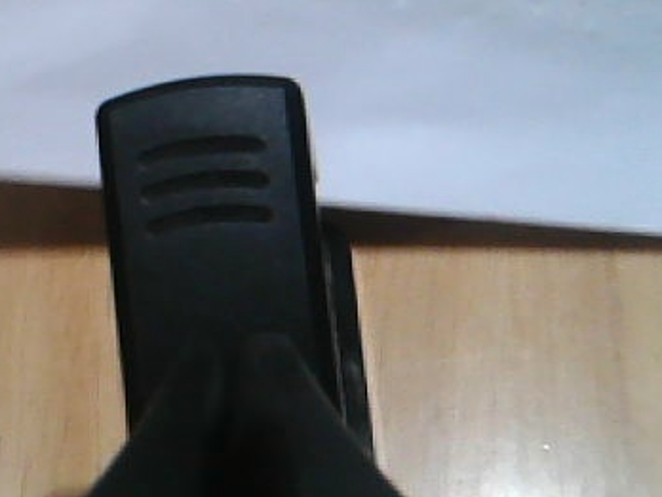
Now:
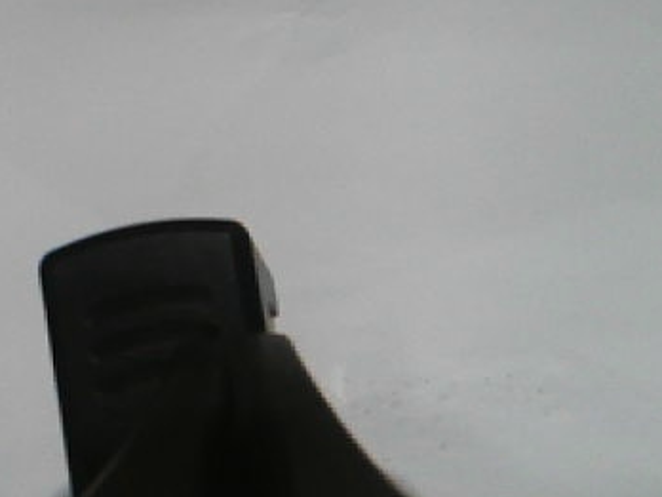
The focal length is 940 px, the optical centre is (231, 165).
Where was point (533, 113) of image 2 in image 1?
[558, 42]
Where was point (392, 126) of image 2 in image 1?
[421, 50]
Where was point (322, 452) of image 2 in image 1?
on the gripper
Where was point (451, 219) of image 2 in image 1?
[475, 139]
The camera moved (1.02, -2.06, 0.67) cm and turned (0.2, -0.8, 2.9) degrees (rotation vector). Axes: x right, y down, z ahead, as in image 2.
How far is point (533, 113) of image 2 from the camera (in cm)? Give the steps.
In image 1: (558, 42)
Lens distortion: small
With the camera's turn undone = (558, 42) rotated by (-0.2, 0.8, -2.9) degrees = (566, 28)
Parallax in y = 28 - 113 = -85 px
Pixels from centre = 28 - 165 = -137 px
Depth = (focal length * move down - pixels from centre * move ahead) / parallax = (940 * (-2.06) - (-137) * 0.67) / (-85) = (-1936.4 - (-91.79)) / (-85) = -1844.61 / (-85) = 21.7 cm
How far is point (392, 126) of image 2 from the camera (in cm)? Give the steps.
In image 1: (421, 50)
Lens distortion: small
With the camera's turn undone = (421, 50) rotated by (-0.2, 0.8, -2.9) degrees = (429, 43)
Parallax in y = 43 - 126 = -83 px
Pixels from centre = 43 - 165 = -122 px
Depth = (focal length * move down - pixels from centre * move ahead) / parallax = (940 * (-2.06) - (-122) * 0.67) / (-83) = (-1936.4 - (-81.74)) / (-83) = -1854.66 / (-83) = 22.3 cm
